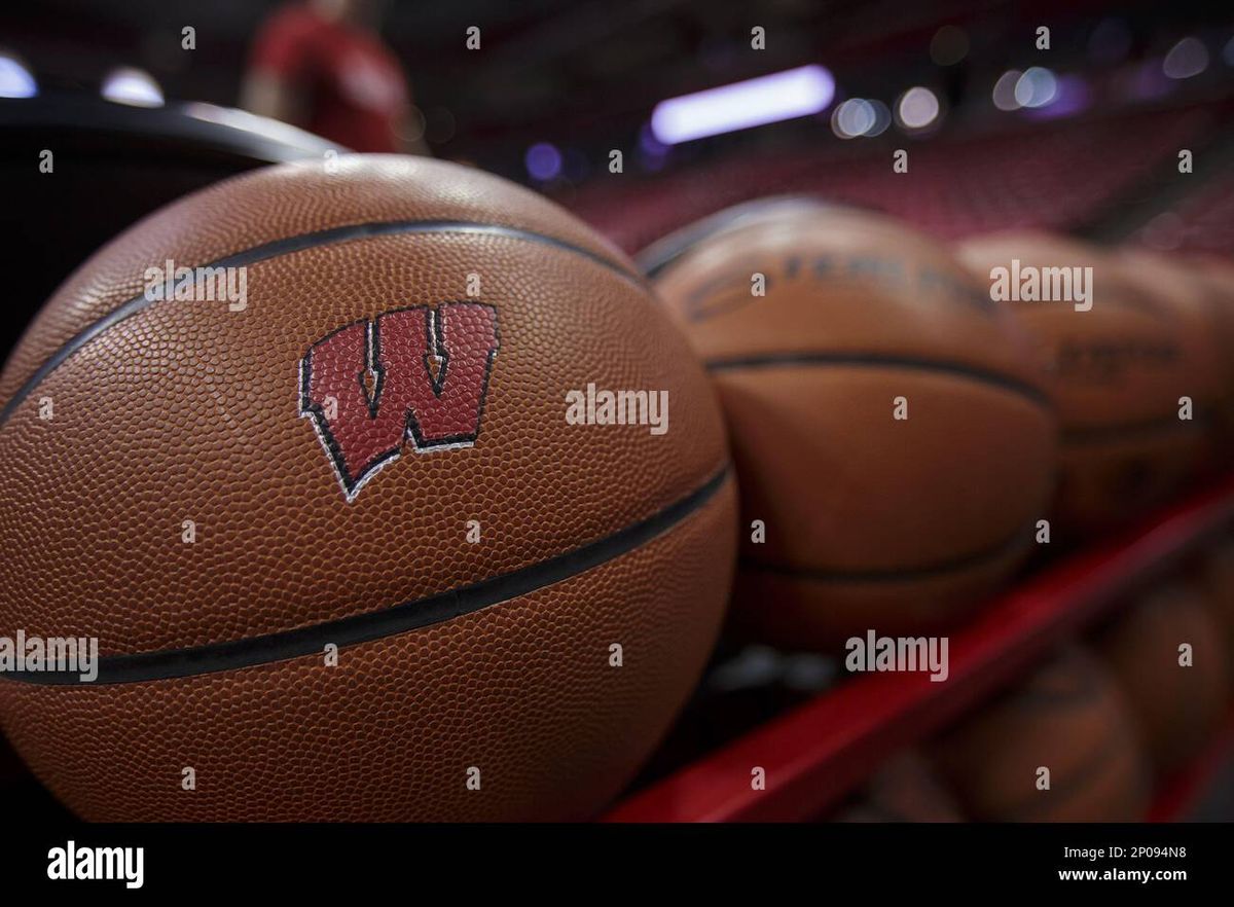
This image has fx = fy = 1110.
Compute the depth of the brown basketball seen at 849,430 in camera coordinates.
540 mm from the camera.
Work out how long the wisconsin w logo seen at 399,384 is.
It's about 72 mm long.
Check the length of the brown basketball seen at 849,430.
Roughly 227 mm.
